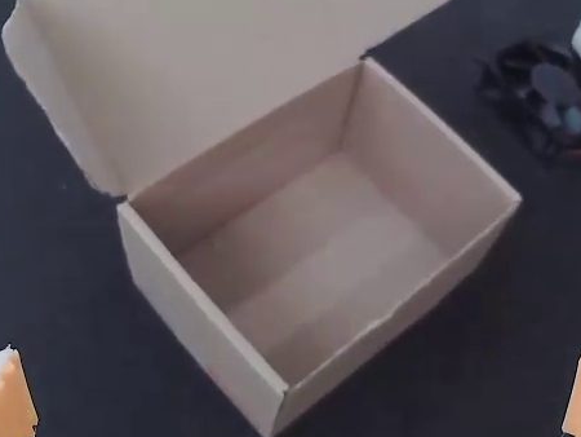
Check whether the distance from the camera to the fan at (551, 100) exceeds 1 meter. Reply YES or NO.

NO

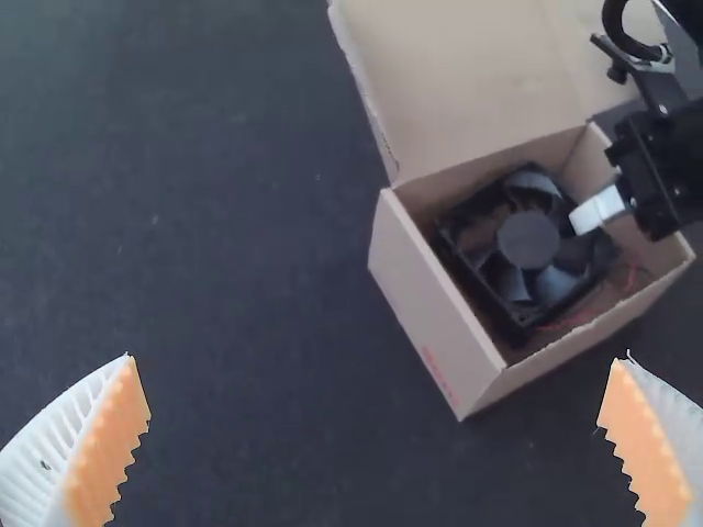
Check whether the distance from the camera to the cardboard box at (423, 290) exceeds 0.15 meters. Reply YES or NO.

YES

